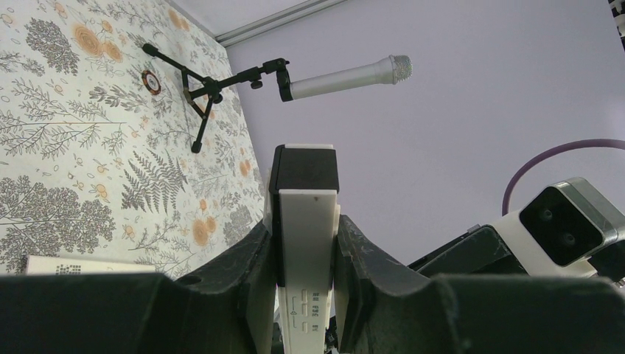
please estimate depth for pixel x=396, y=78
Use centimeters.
around 52.5 cm

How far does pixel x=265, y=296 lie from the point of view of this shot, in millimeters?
around 90 mm

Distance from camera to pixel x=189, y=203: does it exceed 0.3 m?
yes

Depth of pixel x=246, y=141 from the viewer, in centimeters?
around 86.7 cm

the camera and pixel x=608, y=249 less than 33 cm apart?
yes

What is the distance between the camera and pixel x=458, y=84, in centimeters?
around 81.9 cm

